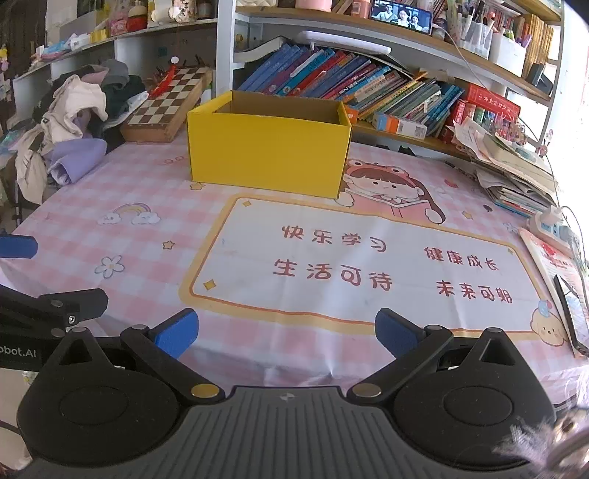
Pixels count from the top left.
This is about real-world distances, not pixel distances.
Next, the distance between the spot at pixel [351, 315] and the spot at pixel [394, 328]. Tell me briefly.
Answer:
Somewhere around 0.156m.
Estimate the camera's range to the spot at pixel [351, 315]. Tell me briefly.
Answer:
Somewhere near 0.259m.
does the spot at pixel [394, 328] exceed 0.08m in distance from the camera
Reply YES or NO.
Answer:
YES
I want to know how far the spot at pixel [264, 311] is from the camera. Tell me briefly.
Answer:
About 0.256m from the camera.
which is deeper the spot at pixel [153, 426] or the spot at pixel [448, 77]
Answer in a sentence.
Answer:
The farther one is the spot at pixel [448, 77].
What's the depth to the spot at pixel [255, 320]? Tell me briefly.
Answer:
Looks like 0.248m.
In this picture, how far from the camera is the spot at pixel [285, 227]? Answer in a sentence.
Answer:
It's about 0.358m away.
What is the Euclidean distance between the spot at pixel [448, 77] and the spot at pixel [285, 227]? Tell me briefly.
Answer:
Estimated: 0.768m.
